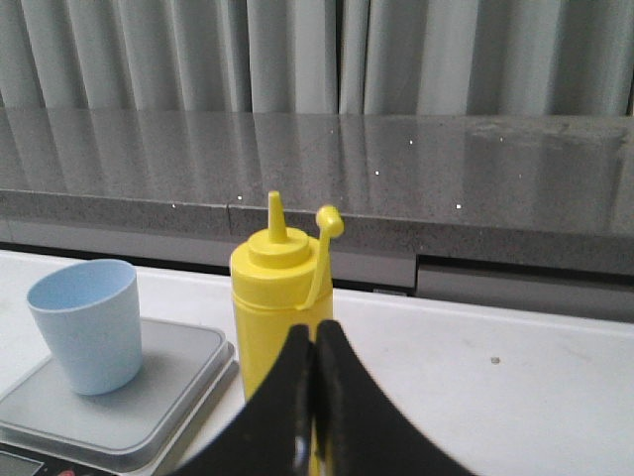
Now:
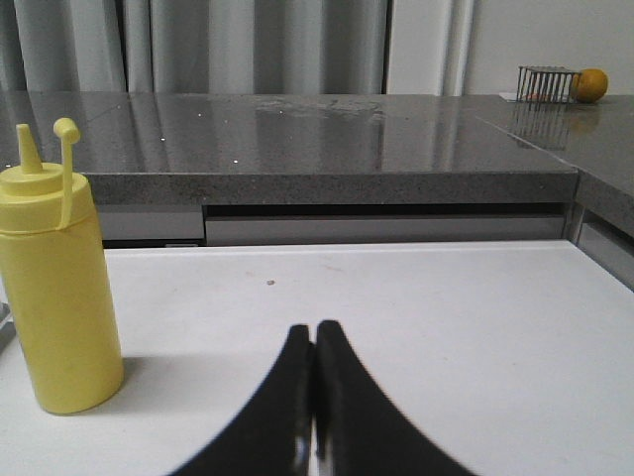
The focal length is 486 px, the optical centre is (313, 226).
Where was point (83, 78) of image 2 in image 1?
[300, 98]
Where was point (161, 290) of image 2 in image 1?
[371, 346]
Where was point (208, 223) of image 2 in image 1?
[421, 272]
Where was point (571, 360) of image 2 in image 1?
out of view
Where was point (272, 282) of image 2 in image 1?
[498, 360]
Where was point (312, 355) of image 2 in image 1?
on the gripper
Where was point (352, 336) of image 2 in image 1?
[611, 464]
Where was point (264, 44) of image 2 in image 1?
[484, 60]
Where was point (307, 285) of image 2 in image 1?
[543, 371]
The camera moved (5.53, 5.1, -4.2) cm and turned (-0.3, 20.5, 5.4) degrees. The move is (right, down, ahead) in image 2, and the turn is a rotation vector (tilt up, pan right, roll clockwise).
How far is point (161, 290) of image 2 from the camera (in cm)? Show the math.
In image 1: (371, 346)
Lens distortion: small
Without the rotation = (371, 346) rotated by (0.3, -20.5, -5.4) degrees = (206, 348)
Disparity in y = 348 − 290 = 58 px
Pixels from centre = 348 − 226 = 122 px
Depth = (focal length × move down − pixels from centre × move ahead) / disparity = (486 × 5.1 − 122 × (-4.2)) / 58 = (2478.6 − (-512.4)) / 58 = 2991 / 58 = 51.6 cm
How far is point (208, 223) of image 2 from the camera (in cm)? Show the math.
In image 1: (421, 272)
Lens distortion: small
Without the rotation = (421, 272) rotated by (0.3, -20.5, -5.4) degrees = (249, 267)
Disparity in y = 267 − 223 = 44 px
Pixels from centre = 267 − 226 = 41 px
Depth = (focal length × move down − pixels from centre × move ahead) / disparity = (486 × 5.1 − 41 × (-4.2)) / 44 = (2478.6 − (-172.2)) / 44 = 2650.8 / 44 = 60.2 cm
